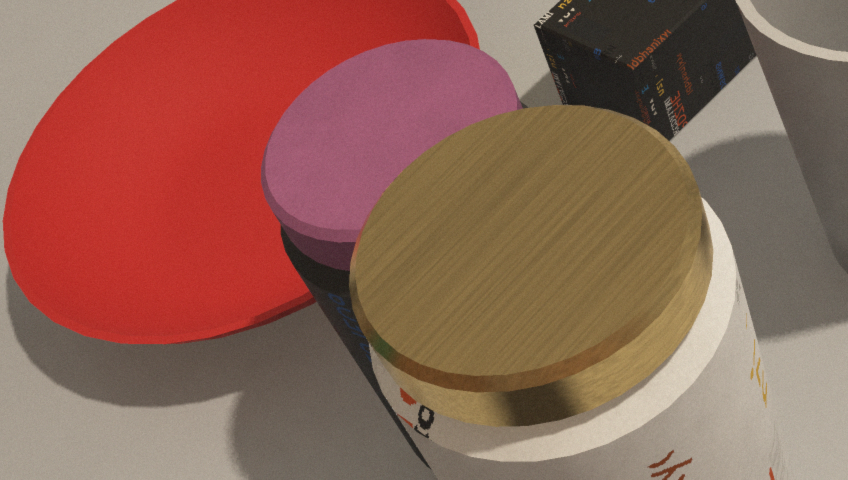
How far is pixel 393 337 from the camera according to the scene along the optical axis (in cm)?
24.3

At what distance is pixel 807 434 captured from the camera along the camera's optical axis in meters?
0.368

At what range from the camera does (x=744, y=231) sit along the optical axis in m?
0.418

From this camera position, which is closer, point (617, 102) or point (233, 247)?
point (617, 102)

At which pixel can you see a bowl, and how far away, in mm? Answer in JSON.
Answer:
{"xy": [180, 166], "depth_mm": 521}

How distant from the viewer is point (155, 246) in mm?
497

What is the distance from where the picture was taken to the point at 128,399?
0.459 m

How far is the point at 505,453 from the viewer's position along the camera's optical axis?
0.243 metres

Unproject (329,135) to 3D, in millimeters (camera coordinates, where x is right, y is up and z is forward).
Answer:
(-23, 25, 330)

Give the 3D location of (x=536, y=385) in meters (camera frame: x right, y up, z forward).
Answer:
(0.019, -0.024, 0.229)

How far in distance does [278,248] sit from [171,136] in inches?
3.26

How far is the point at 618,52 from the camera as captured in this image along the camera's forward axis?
428 mm

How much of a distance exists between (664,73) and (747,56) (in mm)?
42

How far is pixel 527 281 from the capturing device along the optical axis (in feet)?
0.790

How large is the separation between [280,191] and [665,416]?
120 mm

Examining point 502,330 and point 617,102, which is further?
point 617,102

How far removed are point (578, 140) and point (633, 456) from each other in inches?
2.33

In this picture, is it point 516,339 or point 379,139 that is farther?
point 379,139
